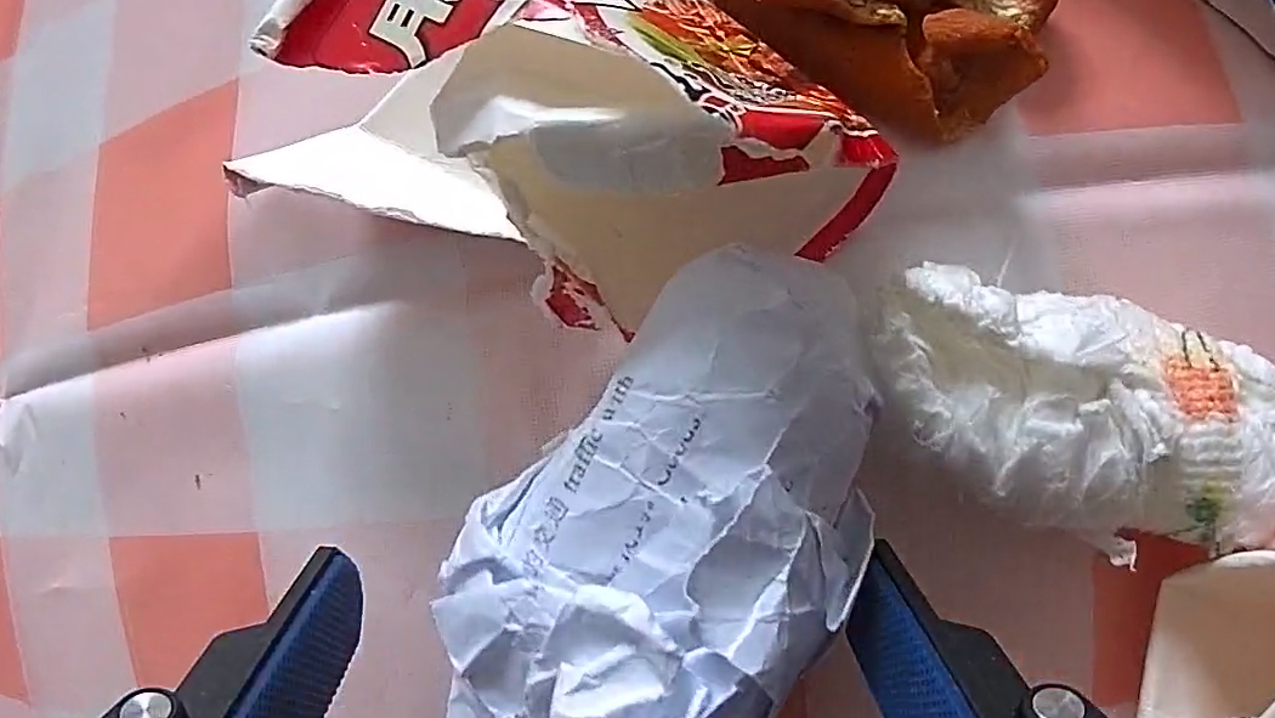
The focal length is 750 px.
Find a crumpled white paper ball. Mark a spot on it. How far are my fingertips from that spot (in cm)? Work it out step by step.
Where the fingertips would meet: pixel (601, 559), depth ≈ 13.1 cm
Crumpled white paper ball: pixel (679, 533), depth ≈ 8.5 cm
Forward = object depth - fingertip depth = 8.5 - 13.1 = -4.6 cm
Right of the fingertips ≈ 0.9 cm
Down from the fingertips ≈ -1.5 cm
Distance = √(forward² + right² + down²) = √((-4.6)² + 0.9² + (-1.5)²) = 4.9 cm
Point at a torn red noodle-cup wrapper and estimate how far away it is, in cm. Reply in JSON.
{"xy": [570, 47], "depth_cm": 8.2}
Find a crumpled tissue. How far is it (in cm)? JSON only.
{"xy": [1092, 424], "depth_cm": 8.7}
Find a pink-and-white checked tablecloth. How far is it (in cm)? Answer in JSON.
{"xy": [132, 315], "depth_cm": 16.1}
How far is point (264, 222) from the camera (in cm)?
15.2
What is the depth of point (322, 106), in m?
0.151
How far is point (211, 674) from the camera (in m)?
0.077
